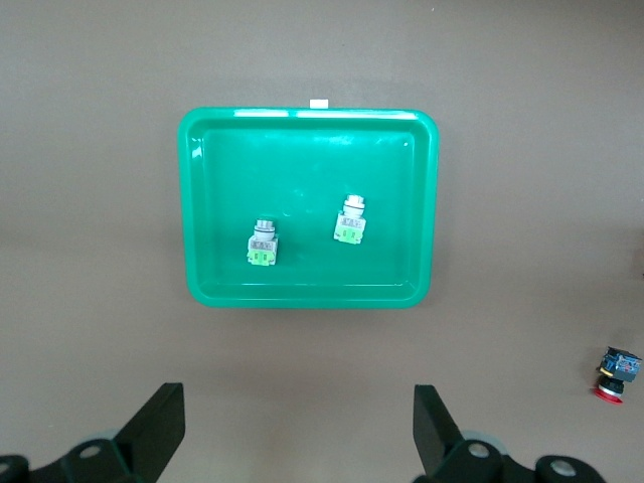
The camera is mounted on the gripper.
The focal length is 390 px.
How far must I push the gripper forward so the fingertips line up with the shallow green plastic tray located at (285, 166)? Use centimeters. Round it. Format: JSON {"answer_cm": 38}
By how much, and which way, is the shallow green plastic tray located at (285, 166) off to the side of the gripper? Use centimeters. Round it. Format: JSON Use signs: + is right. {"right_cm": -4}
